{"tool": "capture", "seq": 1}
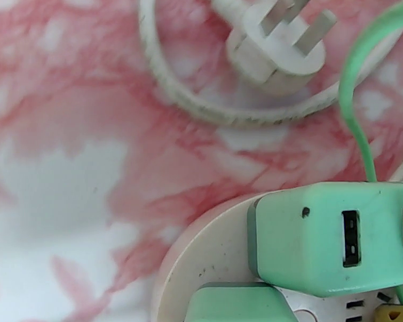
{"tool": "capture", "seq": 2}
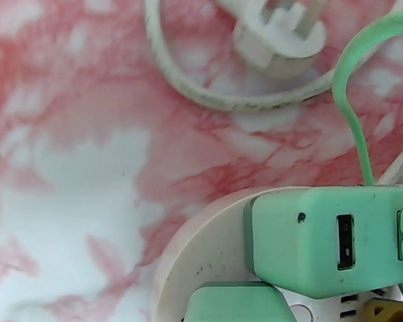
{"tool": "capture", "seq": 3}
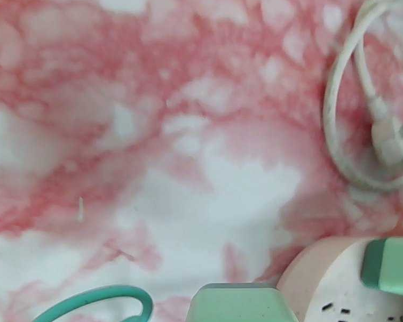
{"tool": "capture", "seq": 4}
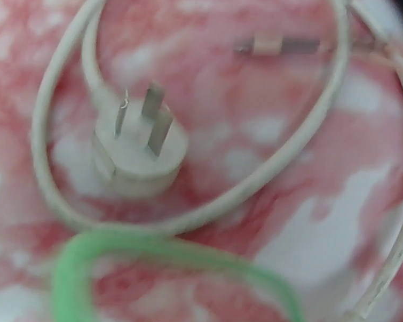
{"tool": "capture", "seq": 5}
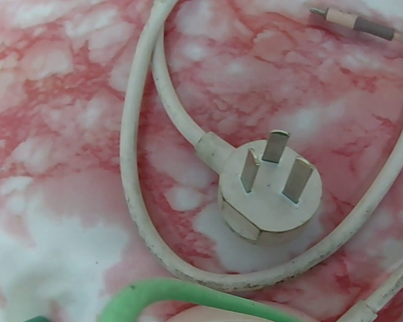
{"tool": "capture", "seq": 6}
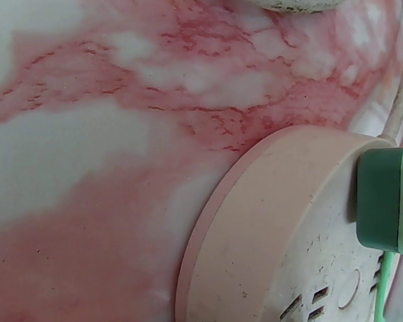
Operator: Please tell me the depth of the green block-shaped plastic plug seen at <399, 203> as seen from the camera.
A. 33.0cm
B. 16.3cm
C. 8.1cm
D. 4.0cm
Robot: C. 8.1cm
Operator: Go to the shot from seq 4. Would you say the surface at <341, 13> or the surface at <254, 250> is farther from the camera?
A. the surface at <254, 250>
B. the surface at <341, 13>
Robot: B. the surface at <341, 13>
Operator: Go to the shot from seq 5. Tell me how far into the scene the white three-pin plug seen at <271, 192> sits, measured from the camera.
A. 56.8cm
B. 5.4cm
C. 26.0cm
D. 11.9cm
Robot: D. 11.9cm
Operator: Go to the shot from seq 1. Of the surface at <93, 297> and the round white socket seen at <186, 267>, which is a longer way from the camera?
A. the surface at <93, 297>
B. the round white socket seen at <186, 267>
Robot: A. the surface at <93, 297>
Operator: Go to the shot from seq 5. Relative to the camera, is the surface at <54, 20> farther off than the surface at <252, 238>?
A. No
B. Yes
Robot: B. Yes
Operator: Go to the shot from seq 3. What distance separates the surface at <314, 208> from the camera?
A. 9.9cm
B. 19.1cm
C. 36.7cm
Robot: B. 19.1cm
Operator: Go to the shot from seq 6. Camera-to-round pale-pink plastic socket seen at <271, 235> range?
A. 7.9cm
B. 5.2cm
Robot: A. 7.9cm
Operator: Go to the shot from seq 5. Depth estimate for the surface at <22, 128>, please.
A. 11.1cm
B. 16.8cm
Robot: B. 16.8cm
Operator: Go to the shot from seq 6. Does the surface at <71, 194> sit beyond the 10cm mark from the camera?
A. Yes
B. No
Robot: B. No
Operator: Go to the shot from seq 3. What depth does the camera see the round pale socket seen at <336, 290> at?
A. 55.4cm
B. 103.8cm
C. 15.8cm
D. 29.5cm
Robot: C. 15.8cm
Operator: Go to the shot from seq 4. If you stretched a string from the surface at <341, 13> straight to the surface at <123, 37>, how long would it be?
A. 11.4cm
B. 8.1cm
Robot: A. 11.4cm
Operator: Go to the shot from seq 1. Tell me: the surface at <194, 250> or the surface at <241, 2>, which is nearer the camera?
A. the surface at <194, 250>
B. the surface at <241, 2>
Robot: A. the surface at <194, 250>
